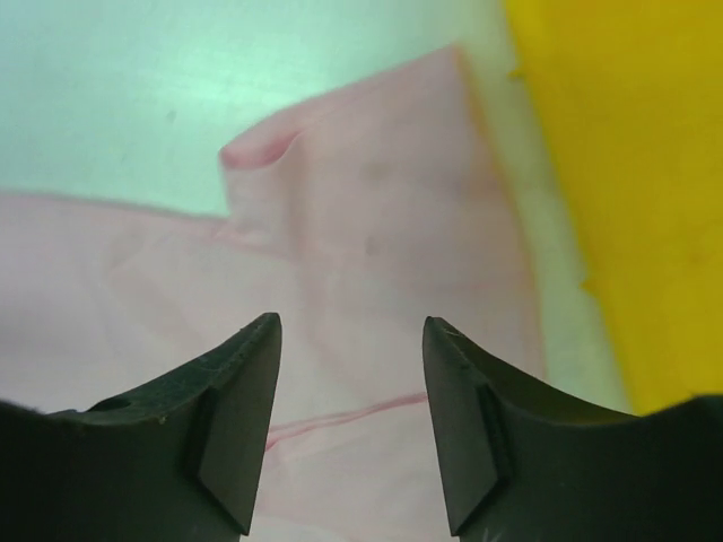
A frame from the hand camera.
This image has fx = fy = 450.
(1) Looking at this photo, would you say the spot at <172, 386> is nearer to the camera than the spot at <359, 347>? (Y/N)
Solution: Y
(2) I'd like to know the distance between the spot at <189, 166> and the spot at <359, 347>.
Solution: 152 mm
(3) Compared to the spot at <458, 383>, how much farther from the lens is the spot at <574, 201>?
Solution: 152 mm
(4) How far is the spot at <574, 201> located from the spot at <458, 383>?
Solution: 193 mm
